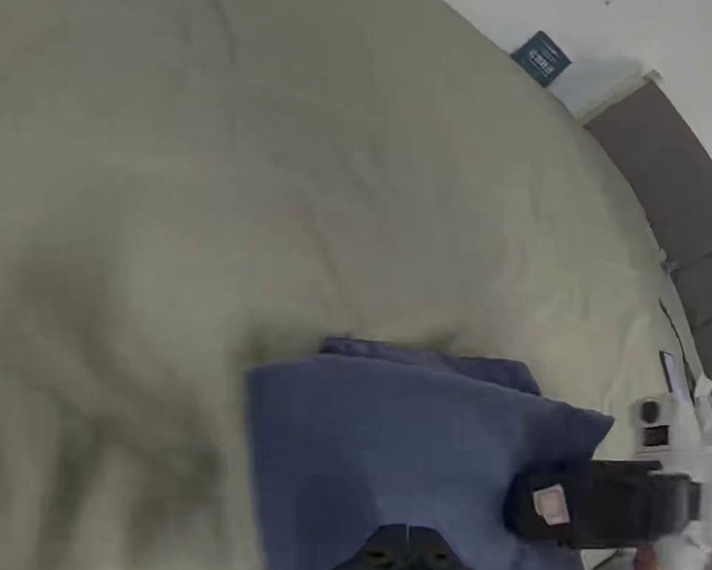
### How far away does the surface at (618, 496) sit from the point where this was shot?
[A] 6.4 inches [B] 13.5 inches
[A] 6.4 inches

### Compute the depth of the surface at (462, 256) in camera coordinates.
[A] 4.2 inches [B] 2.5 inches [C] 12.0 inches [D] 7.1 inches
[C] 12.0 inches

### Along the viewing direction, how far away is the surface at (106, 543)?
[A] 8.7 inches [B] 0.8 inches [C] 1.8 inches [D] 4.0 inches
[D] 4.0 inches

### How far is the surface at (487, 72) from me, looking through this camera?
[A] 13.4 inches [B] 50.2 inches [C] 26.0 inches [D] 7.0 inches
[C] 26.0 inches

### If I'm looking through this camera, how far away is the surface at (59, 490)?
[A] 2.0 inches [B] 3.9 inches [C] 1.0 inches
[B] 3.9 inches

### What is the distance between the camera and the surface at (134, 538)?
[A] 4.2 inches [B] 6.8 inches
[A] 4.2 inches

